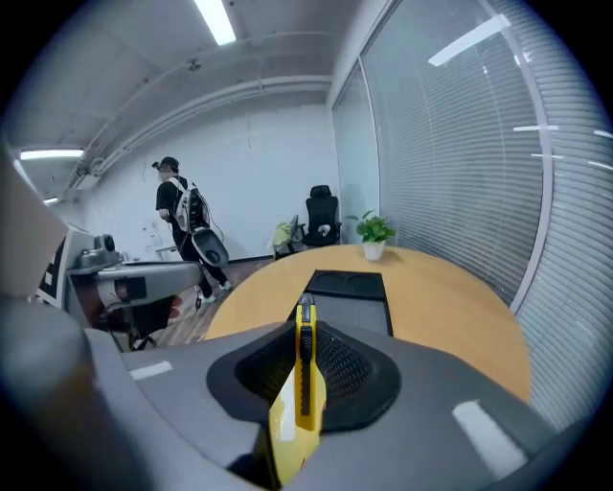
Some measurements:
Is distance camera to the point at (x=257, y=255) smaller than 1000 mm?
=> No
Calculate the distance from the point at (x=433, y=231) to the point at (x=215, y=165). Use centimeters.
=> 303.7
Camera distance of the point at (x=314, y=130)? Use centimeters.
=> 202.4
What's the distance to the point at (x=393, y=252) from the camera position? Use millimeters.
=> 704
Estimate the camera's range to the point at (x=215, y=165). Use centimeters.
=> 209.4
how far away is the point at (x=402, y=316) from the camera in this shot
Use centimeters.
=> 33.9
